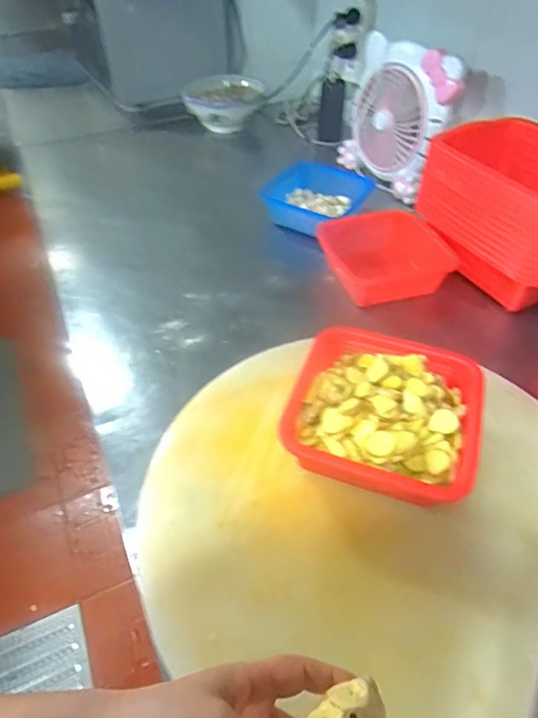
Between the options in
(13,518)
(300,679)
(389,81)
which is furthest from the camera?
(13,518)

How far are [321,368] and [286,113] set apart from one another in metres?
1.00

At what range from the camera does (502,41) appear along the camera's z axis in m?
1.10

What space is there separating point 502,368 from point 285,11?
49.27 inches

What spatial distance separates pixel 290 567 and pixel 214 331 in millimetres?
373

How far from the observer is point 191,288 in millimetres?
828

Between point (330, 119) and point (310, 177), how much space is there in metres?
0.34

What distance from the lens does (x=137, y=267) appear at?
2.874 feet

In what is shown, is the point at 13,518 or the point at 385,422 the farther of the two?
the point at 13,518

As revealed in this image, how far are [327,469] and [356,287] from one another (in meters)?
0.37

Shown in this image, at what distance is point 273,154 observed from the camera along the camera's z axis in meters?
1.27

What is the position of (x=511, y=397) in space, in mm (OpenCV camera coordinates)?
(284, 45, 565)

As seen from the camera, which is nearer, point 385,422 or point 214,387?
point 385,422

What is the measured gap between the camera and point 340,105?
1193mm

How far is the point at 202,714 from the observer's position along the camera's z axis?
0.25m

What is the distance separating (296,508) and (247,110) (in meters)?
1.11

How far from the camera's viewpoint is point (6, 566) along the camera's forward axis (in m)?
1.32

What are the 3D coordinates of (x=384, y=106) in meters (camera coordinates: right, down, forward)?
(0.228, -0.498, 0.952)

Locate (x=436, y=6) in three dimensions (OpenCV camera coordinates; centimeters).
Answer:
(37.3, -78.3, 107.3)

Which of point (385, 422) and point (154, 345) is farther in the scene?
point (154, 345)

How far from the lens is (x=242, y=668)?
282mm

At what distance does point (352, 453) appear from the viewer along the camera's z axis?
1.470 feet

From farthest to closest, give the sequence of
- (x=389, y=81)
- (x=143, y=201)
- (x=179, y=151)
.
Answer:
(x=179, y=151)
(x=143, y=201)
(x=389, y=81)
